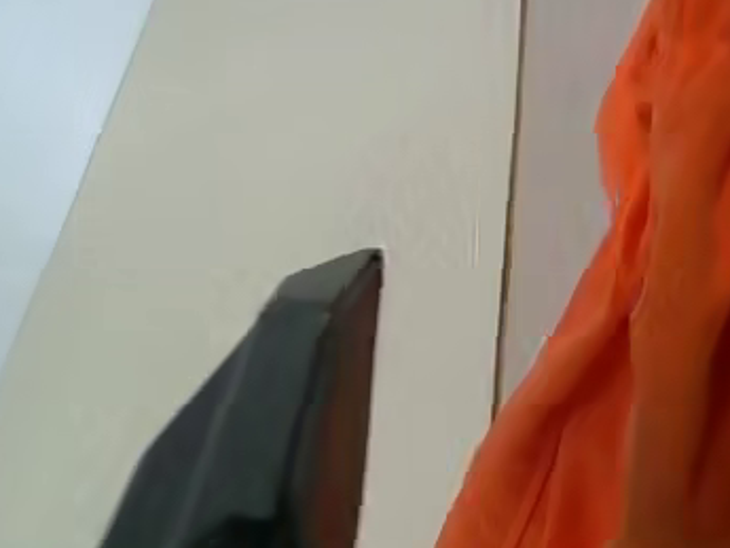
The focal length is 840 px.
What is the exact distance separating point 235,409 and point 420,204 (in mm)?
363

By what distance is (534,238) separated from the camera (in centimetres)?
36.4

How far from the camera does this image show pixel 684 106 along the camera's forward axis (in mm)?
82

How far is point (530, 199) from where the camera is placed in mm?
378

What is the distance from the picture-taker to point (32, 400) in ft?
1.937

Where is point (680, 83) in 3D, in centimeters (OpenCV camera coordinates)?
(3.3, -2.0, 8.3)

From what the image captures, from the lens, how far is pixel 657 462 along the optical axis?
0.089 m

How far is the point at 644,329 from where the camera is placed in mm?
86

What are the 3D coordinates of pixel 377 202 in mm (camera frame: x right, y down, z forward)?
(8, -39, 452)

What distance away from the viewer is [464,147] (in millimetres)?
428

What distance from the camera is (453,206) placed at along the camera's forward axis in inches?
16.16

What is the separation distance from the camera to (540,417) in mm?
116

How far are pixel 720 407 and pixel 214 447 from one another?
0.053 meters

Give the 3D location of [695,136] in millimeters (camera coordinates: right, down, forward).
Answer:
(33, -14, 81)
